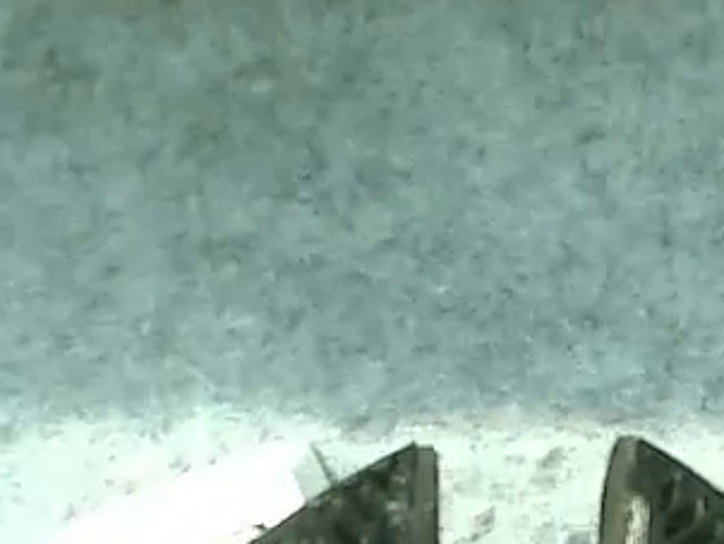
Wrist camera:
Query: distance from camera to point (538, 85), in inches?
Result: 6.7 inches
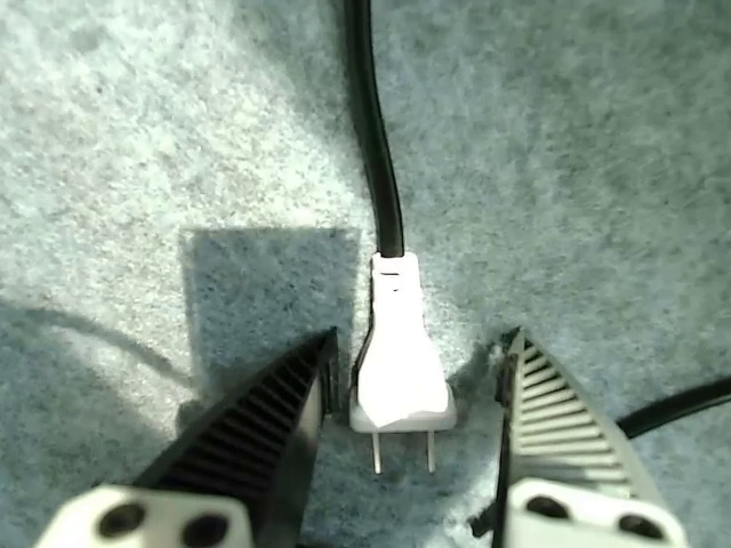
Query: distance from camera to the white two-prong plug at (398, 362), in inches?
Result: 4.5 inches
